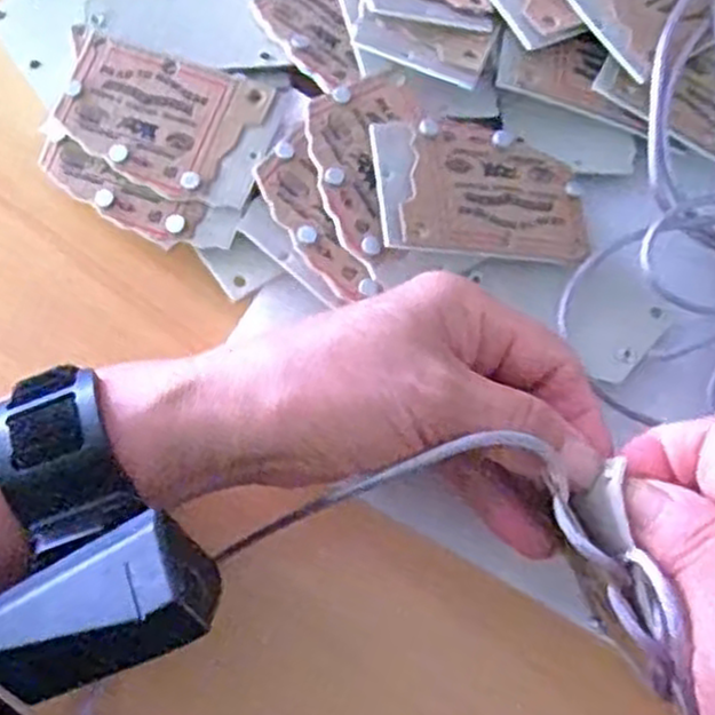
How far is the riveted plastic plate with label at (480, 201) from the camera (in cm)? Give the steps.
Edge pixels: (375, 180), (580, 199)
True size: about 7.6 cm
Size in pixels = sqrt((580 - 375)^2 + (199 - 180)^2) = 206 px
Focal length: about 850 px
Distance = focal length * true size / size in pixels = 850 * 7.6 / 206 = 31.4 cm
